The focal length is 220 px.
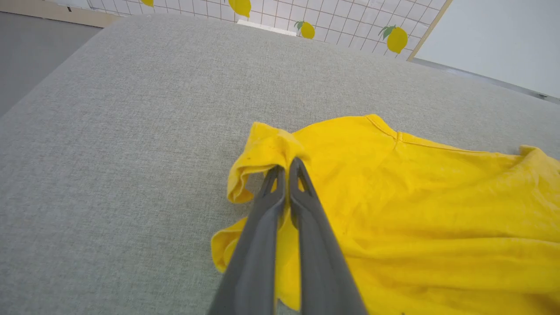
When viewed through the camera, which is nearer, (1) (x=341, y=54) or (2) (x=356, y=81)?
(2) (x=356, y=81)

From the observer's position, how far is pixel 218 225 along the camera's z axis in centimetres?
14.7

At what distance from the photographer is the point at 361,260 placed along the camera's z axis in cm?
15.0

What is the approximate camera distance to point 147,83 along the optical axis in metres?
0.214

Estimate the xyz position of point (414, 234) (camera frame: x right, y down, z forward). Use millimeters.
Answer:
(105, 66, 163)

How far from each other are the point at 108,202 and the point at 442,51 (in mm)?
1230

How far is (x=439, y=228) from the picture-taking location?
0.543 ft

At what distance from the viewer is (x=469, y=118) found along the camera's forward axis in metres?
0.275

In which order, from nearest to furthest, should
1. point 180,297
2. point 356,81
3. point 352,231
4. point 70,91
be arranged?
point 180,297 → point 352,231 → point 70,91 → point 356,81

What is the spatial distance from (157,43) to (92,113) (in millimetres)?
125

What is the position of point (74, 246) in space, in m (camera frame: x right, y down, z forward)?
(-0.131, 0.062, 0.127)

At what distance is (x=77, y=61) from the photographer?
22.5cm

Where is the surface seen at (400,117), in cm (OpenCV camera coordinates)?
(13.8, -3.8, 24.4)

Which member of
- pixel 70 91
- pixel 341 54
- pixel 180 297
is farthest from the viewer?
pixel 341 54

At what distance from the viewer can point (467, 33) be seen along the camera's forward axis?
84.4 centimetres

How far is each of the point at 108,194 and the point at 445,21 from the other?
1.160 meters

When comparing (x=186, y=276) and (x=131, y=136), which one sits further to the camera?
(x=131, y=136)

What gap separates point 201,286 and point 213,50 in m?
0.250

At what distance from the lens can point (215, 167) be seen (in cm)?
17.0

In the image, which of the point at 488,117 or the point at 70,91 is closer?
the point at 70,91

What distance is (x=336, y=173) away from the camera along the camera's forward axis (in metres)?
0.182

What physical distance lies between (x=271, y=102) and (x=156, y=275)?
172mm

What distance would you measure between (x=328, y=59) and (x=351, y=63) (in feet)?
0.116
